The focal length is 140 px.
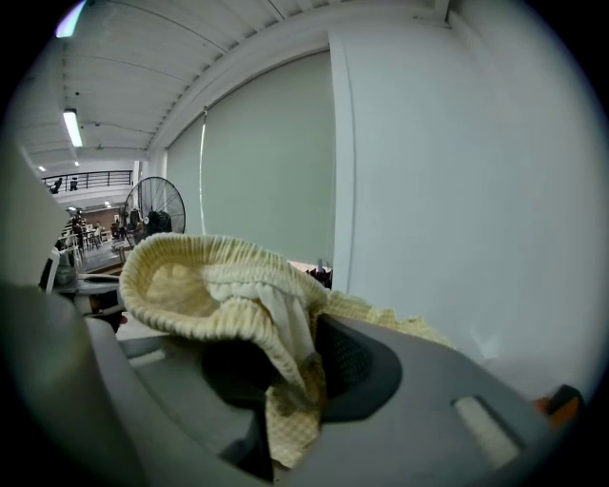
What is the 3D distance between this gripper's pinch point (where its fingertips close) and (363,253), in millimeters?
720

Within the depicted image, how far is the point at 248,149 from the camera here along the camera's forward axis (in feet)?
3.705

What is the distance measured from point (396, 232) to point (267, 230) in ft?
3.104

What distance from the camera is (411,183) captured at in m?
0.578

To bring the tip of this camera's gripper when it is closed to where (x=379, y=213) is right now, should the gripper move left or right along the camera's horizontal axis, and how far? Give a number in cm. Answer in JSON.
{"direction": "right", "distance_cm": 38.4}

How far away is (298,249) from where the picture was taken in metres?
1.094

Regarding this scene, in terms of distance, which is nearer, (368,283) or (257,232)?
(368,283)

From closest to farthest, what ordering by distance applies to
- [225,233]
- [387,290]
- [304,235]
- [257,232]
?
[387,290] < [304,235] < [257,232] < [225,233]

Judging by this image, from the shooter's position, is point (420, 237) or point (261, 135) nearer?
point (420, 237)

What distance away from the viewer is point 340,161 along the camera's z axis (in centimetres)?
69.4

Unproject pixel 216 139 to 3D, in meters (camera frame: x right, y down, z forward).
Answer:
(-1.037, -1.212, 1.314)

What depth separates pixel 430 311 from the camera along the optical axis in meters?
0.623

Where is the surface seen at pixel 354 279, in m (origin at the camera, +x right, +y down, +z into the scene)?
(0.286, 0.212, 0.796)

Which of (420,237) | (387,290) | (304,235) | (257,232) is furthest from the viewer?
(257,232)

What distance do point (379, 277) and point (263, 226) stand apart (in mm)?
966

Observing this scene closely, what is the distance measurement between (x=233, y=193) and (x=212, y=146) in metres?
0.770

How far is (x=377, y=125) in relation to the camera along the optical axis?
581 millimetres

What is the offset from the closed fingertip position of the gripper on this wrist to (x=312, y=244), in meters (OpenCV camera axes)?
(0.061, -0.036, 0.922)

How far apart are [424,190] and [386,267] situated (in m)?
0.438

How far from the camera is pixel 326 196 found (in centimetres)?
91.7

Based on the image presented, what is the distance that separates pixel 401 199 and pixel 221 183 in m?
1.636

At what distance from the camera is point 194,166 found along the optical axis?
5.278ft

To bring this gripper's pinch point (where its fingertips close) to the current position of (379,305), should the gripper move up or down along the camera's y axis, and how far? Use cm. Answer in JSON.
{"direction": "down", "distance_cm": 32.1}

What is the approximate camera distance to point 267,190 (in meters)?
1.116

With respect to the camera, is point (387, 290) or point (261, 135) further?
point (261, 135)

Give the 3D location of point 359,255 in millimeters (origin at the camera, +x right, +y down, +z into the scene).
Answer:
(298, 71, 761)

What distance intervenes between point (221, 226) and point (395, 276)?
1688 millimetres
